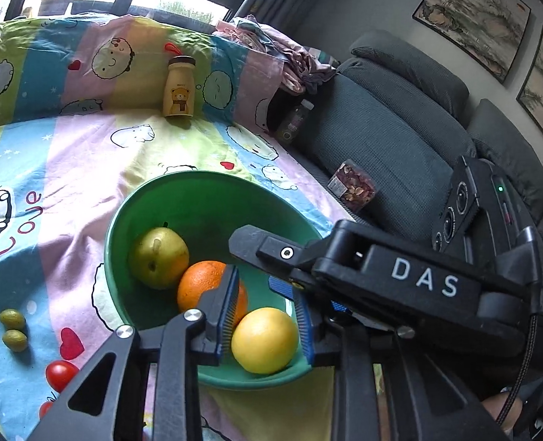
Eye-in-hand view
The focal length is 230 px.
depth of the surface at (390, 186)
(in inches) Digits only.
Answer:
23.1
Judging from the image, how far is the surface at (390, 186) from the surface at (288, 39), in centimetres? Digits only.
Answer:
58.8
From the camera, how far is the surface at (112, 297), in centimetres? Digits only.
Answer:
9.9
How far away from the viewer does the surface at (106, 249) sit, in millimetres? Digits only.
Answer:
115
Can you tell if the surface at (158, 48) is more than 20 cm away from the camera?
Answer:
yes
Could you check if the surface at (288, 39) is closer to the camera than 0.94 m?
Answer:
yes
